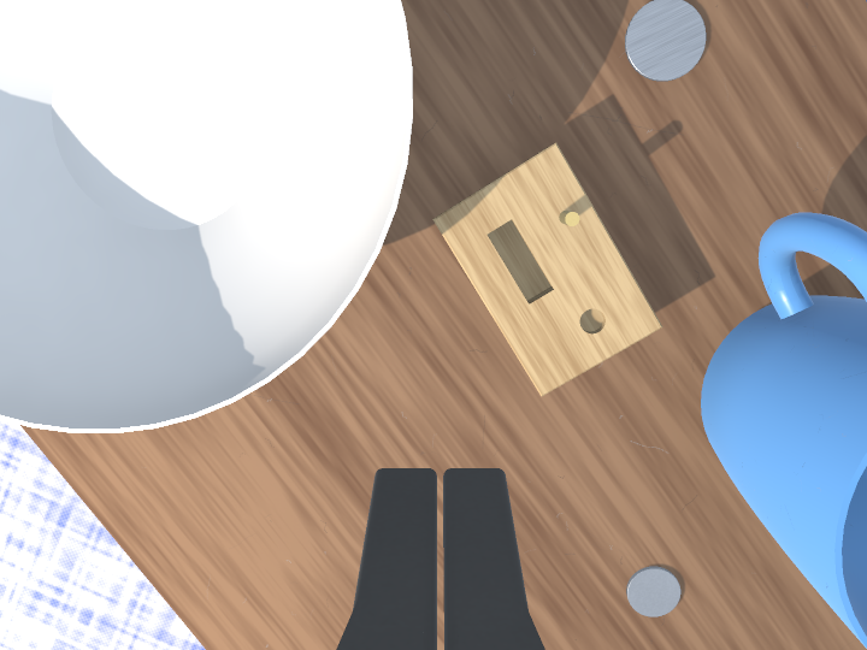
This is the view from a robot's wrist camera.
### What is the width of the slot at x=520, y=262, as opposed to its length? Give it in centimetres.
0.9

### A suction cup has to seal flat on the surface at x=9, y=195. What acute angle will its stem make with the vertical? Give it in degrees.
39

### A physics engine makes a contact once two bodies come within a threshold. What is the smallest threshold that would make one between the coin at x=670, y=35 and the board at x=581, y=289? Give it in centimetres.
3.5

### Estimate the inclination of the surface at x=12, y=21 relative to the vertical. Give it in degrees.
51

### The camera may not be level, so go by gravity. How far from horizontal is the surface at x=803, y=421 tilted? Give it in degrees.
89

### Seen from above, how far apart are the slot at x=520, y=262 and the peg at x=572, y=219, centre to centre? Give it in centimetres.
1.9

